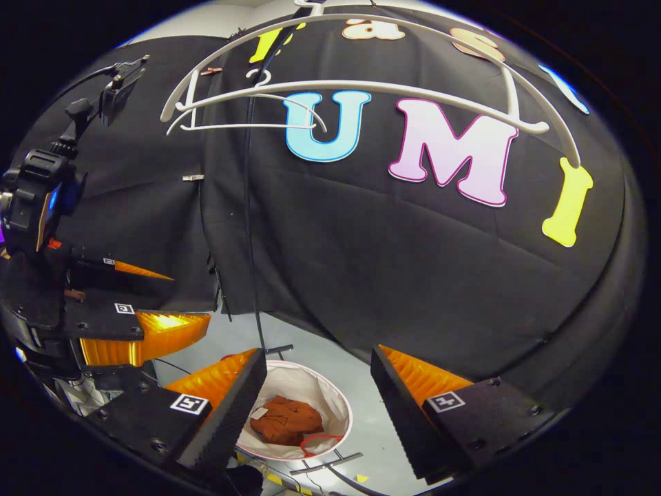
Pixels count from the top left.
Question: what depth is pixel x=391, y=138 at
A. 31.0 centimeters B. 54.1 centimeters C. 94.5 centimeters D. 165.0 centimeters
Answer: B. 54.1 centimeters

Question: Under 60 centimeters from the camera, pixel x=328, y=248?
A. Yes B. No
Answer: B. No

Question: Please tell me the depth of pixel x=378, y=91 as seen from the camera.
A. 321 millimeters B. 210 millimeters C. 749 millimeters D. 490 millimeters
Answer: D. 490 millimeters

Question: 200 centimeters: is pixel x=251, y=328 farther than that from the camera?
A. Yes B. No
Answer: B. No

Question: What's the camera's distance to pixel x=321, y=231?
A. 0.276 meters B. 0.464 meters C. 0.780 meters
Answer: C. 0.780 meters

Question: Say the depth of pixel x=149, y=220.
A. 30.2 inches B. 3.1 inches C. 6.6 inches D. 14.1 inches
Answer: A. 30.2 inches

